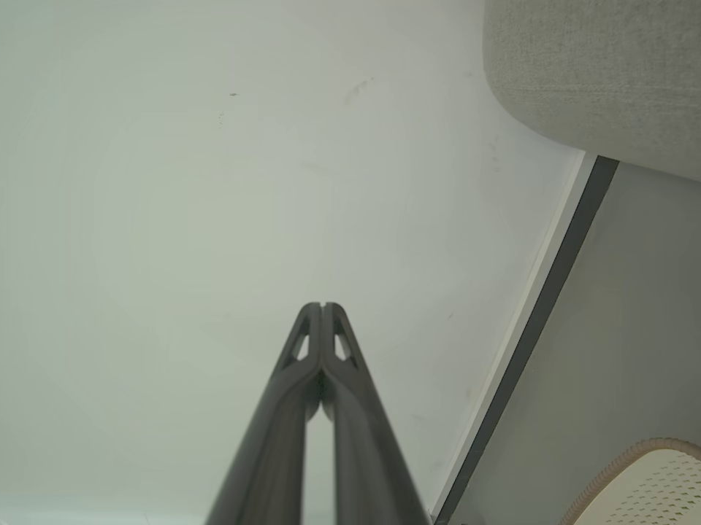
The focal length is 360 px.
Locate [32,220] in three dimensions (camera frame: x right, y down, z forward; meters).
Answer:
(-0.493, -0.067, 0.508)

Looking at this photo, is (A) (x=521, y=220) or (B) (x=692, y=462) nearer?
(B) (x=692, y=462)

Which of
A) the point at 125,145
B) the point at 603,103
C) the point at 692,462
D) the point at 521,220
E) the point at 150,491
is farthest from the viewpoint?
the point at 150,491

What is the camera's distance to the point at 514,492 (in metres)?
0.737

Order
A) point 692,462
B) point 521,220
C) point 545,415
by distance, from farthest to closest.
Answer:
point 545,415, point 521,220, point 692,462

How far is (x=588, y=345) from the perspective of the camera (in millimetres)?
609

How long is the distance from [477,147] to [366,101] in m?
0.177

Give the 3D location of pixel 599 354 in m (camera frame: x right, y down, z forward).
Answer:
(0.409, 0.152, 0.585)

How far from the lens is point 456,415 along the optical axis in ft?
2.493

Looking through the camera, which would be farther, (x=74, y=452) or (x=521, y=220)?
(x=74, y=452)

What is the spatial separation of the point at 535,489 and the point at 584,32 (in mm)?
780

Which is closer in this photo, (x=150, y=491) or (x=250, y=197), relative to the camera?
(x=250, y=197)

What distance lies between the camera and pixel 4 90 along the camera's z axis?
0.439m

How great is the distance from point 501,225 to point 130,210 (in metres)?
0.585

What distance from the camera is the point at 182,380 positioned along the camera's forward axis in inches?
25.94

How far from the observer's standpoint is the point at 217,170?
51.7 cm

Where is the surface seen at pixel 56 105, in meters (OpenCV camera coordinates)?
(-0.399, -0.216, 0.456)

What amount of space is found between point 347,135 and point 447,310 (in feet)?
1.143

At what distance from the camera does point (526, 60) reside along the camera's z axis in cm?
28.7

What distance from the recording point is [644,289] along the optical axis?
52.5 centimetres

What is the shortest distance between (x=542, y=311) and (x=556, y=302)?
0.058 metres

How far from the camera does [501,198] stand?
576mm

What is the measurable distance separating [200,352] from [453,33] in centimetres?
64.4
